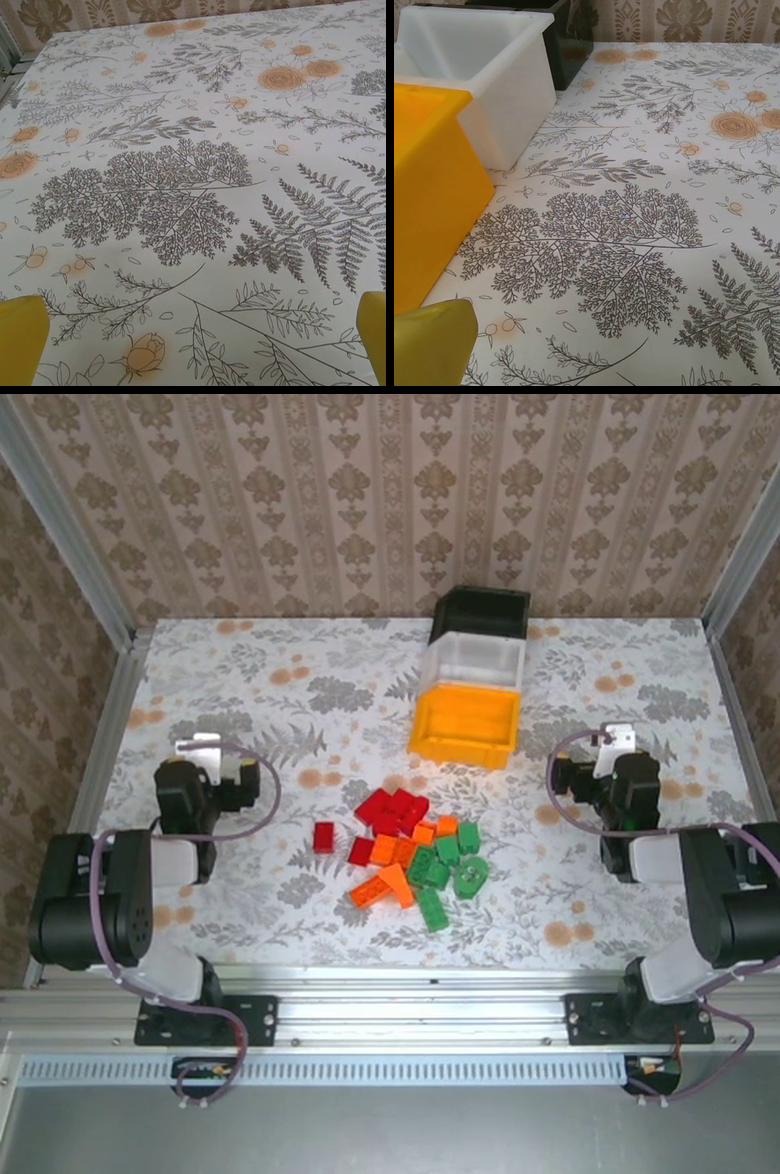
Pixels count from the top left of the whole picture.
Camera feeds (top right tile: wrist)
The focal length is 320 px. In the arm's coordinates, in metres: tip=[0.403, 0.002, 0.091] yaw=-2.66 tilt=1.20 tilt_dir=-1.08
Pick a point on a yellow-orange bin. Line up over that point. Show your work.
Yellow-orange bin: at (408, 185)
Going straight down, the gripper lands at: (636, 378)
Gap right in the picture ~ -0.110 m
Gap up in the picture ~ 0.074 m
Picture right, in the arm's axes = (cos(yaw), sin(yaw)) = (cos(-2.66), sin(-2.66)) = (-0.886, -0.463)
Picture up, in the arm's axes = (-sin(yaw), cos(yaw)) = (0.463, -0.886)
Move = gap right * picture right + gap up * picture up = -0.110 * (-0.886, -0.463) + 0.074 * (0.463, -0.886) = (0.132, -0.015) m
Target = tip + move = (0.403, 0.002) + (0.132, -0.015) = (0.535, -0.013) m
Length of the move = sqrt(0.132**2 + (-0.015)**2) = 0.133 m
Already lined up (within 0.02 m)? 0.133 >= 0.02, so no
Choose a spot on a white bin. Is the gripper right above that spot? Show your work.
White bin: at (481, 72)
Going straight down, the gripper lands at: (636, 378)
Gap right in the picture ~ -0.089 m
Gap up in the picture ~ 0.151 m
Picture right, in the arm's axes = (cos(yaw), sin(yaw)) = (cos(-2.66), sin(-2.66)) = (-0.886, -0.463)
Picture up, in the arm's axes = (-sin(yaw), cos(yaw)) = (0.463, -0.886)
Move = gap right * picture right + gap up * picture up = -0.089 * (-0.886, -0.463) + 0.151 * (0.463, -0.886) = (0.149, -0.093) m
Target = tip + move = (0.403, 0.002) + (0.149, -0.093) = (0.552, -0.091) m
Length of the move = sqrt(0.149**2 + (-0.093)**2) = 0.176 m
Lined up (within 0.02 m)? 0.176 >= 0.02, so no
